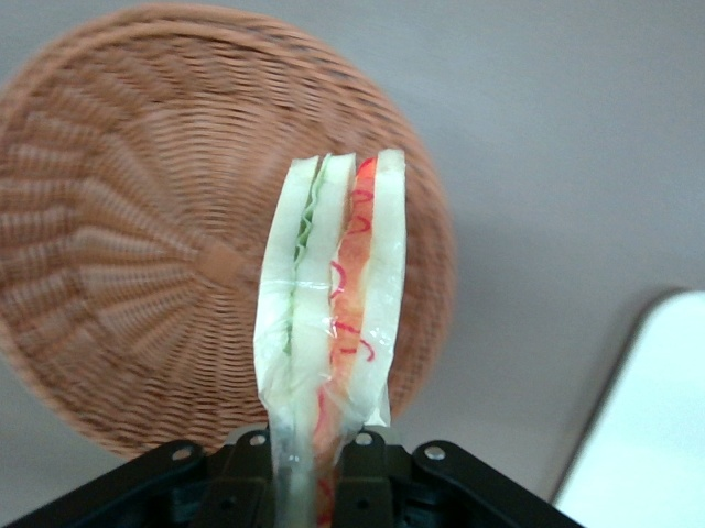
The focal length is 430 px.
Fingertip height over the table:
0.152 m
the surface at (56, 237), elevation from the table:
0.021 m
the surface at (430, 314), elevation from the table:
0.058 m
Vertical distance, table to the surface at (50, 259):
0.024 m
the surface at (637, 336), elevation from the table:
0.000 m
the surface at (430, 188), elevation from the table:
0.060 m
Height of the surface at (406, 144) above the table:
0.060 m
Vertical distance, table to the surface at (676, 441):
0.000 m
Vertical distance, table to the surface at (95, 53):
0.053 m
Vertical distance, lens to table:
0.295 m
